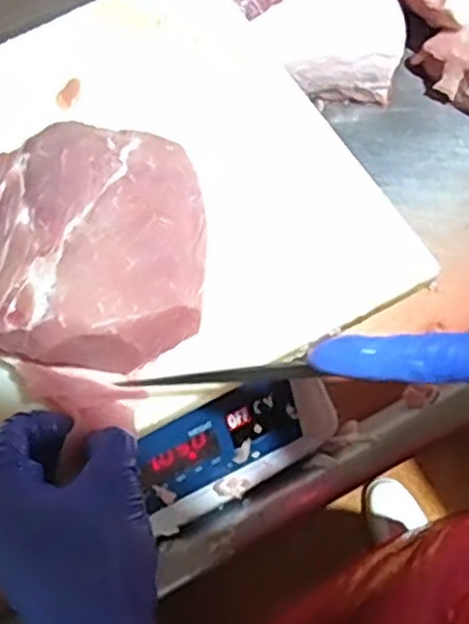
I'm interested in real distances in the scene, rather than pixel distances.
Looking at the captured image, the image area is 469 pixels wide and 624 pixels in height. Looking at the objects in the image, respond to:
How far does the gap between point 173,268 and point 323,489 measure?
0.838 ft

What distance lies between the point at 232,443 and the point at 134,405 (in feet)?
0.42

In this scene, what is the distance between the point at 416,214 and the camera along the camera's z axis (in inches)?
26.56

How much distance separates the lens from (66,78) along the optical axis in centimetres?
49.6

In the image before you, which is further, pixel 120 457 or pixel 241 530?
pixel 241 530

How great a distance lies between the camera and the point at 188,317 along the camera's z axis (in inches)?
15.31

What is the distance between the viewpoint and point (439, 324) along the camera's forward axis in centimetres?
64.3

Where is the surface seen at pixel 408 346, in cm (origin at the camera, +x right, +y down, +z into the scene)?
(7.4, 1.5, 32.0)

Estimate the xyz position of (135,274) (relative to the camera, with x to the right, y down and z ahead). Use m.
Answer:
(-0.053, -0.020, 0.379)

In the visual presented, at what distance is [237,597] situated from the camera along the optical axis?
4.211ft

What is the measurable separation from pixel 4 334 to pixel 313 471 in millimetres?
282

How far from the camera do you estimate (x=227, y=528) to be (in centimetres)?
53.9

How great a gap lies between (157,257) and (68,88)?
7.17 inches

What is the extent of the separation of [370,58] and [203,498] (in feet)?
1.39

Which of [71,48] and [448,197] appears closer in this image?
[71,48]

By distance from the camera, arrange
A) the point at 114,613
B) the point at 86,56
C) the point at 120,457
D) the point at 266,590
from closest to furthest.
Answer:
1. the point at 114,613
2. the point at 120,457
3. the point at 86,56
4. the point at 266,590

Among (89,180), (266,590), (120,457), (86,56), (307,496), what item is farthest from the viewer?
(266,590)

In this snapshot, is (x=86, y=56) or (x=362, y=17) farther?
(x=362, y=17)

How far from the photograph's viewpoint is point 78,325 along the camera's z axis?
36.2 centimetres

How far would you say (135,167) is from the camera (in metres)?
0.42

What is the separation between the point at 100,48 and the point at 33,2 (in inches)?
12.26

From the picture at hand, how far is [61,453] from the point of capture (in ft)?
1.21

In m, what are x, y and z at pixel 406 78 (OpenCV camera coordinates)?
(0.169, -0.232, 0.732)
